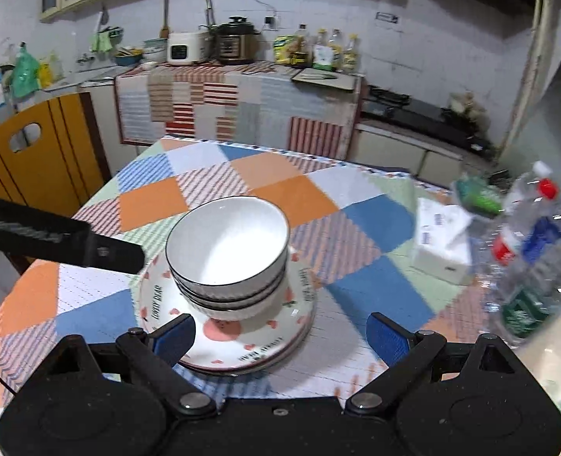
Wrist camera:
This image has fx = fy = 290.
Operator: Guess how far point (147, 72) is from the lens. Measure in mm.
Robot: The depth at point (147, 72) is 1343 mm.
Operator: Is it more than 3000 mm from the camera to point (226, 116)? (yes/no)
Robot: no
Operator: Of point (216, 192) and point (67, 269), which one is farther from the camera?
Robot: Of point (67, 269) and point (216, 192), the one sitting further away is point (216, 192).
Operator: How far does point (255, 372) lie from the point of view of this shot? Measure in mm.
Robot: Point (255, 372) lies at roughly 289 mm from the camera.
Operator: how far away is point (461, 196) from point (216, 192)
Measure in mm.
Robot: In the real scene, point (216, 192) and point (461, 196) are separated by 461 mm, point to point.
